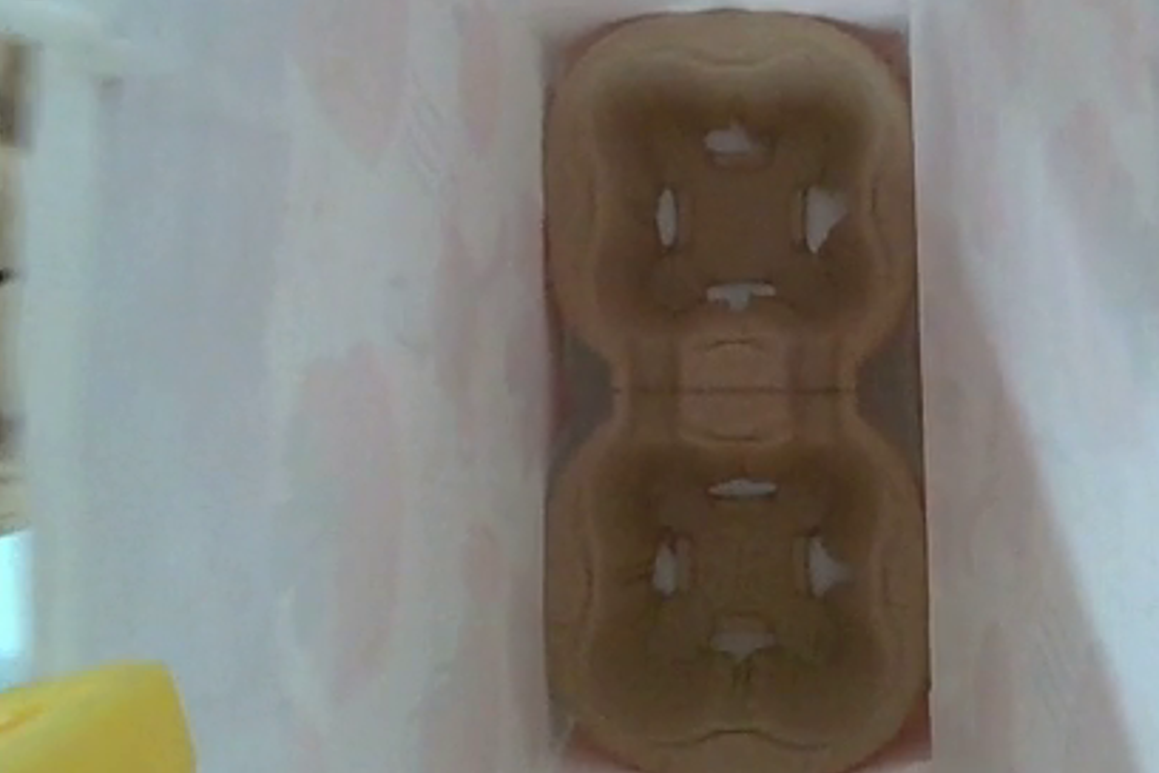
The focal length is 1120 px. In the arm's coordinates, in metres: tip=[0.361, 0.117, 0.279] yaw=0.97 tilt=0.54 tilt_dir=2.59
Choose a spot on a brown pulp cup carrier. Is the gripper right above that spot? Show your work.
Brown pulp cup carrier: pixel (734, 524)
Going straight down, the gripper lands at: (765, 500)
Offset right in the picture ~ -0.010 m
Offset up in the picture ~ -0.008 m
Picture right, in the arm's axes = (cos(yaw), sin(yaw)) = (cos(0.97), sin(0.97)) = (0.565, 0.825)
Picture up, in the arm's axes = (-sin(yaw), cos(yaw)) = (-0.825, 0.565)
Move = offset right * picture right + offset up * picture up = -0.010 * (0.565, 0.825) + (-0.008) * (-0.825, 0.565) = (0.001, -0.013) m
Goal = tip + move = (0.361, 0.117) + (0.001, -0.013) = (0.362, 0.104) m
Distance to move = sqrt(0.001**2 + (-0.013)**2) = 0.013 m
Lined up (within 0.02 m)? 0.013 < 0.02, so yes
